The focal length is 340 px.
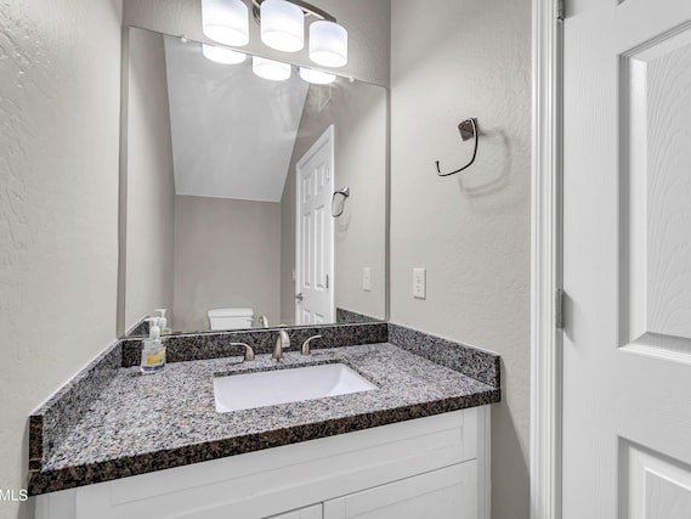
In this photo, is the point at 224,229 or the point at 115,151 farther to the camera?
the point at 224,229

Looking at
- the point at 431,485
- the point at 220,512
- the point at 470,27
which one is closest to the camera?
the point at 220,512

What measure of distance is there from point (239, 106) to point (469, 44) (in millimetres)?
825

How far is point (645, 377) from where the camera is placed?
0.67 metres

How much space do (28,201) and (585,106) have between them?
1.09 meters

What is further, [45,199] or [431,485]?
[431,485]

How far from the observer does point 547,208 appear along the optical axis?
2.74 feet

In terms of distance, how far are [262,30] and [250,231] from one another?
0.73 m

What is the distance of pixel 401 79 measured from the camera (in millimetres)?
1427

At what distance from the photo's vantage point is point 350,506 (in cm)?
77

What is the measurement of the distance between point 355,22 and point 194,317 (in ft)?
4.46

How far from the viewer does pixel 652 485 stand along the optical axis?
2.19ft

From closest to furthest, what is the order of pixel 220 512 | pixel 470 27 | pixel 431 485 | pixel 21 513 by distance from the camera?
1. pixel 21 513
2. pixel 220 512
3. pixel 431 485
4. pixel 470 27

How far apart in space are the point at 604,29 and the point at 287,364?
1.19 meters

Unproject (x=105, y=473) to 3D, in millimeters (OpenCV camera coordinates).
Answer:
(-412, 365, 561)

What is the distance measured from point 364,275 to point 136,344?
2.94ft

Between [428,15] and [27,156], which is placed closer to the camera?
[27,156]

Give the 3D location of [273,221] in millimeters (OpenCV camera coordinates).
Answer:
(-294, -153, 1368)

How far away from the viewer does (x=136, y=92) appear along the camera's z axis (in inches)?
43.2

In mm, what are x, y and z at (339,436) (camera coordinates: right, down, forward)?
(-16, 403, 775)

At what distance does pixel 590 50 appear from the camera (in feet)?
2.52

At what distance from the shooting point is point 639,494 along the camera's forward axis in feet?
2.26

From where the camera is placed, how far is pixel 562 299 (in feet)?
2.66
